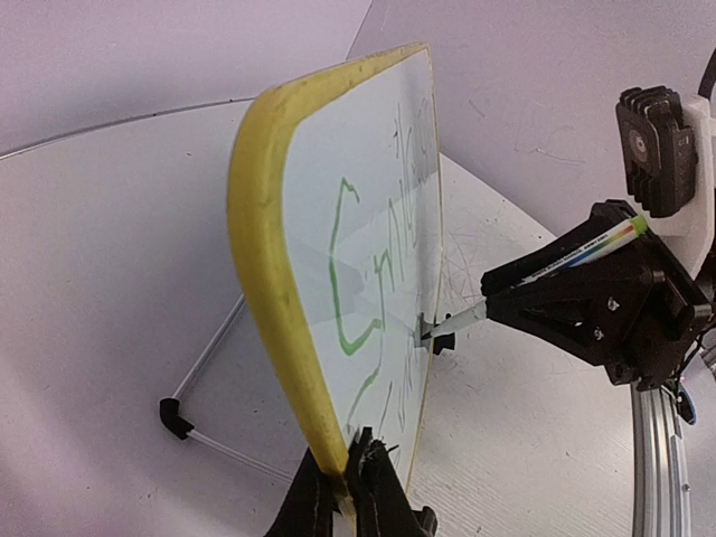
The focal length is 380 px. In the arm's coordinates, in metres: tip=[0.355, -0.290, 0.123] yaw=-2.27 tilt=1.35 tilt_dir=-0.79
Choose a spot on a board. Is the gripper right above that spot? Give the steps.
Board: at (337, 192)
Where the gripper would land: (349, 454)
Gap right in the picture ~ -0.025 m
Gap up in the picture ~ 0.028 m
Picture right, in the arm's axes = (cos(yaw), sin(yaw)) = (cos(-2.27), sin(-2.27)) = (-0.644, -0.765)
Picture up, in the arm's axes = (-sin(yaw), cos(yaw)) = (0.765, -0.644)
Move = gap right * picture right + gap up * picture up = -0.025 * (-0.644, -0.765) + 0.028 * (0.765, -0.644) = (0.038, 0.001) m
Goal = tip + move = (0.355, -0.290) + (0.038, 0.001) = (0.393, -0.289) m
Distance to move = sqrt(0.038**2 + 0.001**2) = 0.038 m
Lined up (within 0.02 m)? 0.038 >= 0.02, so no
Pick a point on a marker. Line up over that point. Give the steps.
Marker: at (632, 228)
Where the gripper would land: (349, 454)
Gap right in the picture ~ 0.124 m
Gap up in the picture ~ 0.087 m
Picture right, in the arm's axes = (cos(yaw), sin(yaw)) = (cos(-2.27), sin(-2.27)) = (-0.644, -0.765)
Picture up, in the arm's axes = (-sin(yaw), cos(yaw)) = (0.765, -0.644)
Move = gap right * picture right + gap up * picture up = 0.124 * (-0.644, -0.765) + 0.087 * (0.765, -0.644) = (-0.013, -0.151) m
Goal = tip + move = (0.355, -0.290) + (-0.013, -0.151) = (0.342, -0.441) m
Distance to move = sqrt((-0.013)**2 + (-0.151)**2) = 0.152 m
Lined up before the move (within 0.02 m)? 0.152 >= 0.02, so no
